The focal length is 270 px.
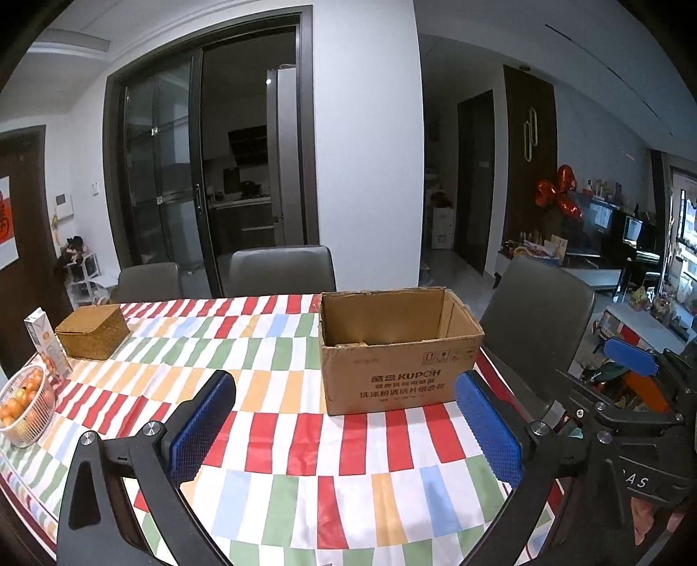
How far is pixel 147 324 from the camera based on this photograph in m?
0.655

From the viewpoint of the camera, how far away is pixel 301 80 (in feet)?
3.546

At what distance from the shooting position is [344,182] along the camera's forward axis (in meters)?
1.353

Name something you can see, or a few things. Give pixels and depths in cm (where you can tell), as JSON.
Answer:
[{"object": "carton", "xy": [46, 344]}, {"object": "woven box", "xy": [94, 331]}, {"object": "bench", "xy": [279, 436], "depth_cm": 36.6}]

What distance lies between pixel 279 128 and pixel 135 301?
1.247 meters

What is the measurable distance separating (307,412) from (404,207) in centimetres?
129.2

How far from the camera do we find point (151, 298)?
0.813m

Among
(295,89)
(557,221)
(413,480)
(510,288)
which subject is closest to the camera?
(413,480)

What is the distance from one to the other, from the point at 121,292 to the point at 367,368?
105.5 cm

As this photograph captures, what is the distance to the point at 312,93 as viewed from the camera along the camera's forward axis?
1.123 m

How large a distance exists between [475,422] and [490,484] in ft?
1.008

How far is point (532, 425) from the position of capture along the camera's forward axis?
0.219 feet

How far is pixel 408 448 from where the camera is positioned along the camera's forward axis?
0.340 metres

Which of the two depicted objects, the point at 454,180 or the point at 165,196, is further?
the point at 454,180

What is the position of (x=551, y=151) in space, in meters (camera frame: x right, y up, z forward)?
(2.038, 1.434, 1.763)

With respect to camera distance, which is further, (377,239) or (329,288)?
(377,239)

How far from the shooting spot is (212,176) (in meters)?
3.245

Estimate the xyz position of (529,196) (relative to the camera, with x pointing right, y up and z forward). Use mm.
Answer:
(1790, 967, 2014)
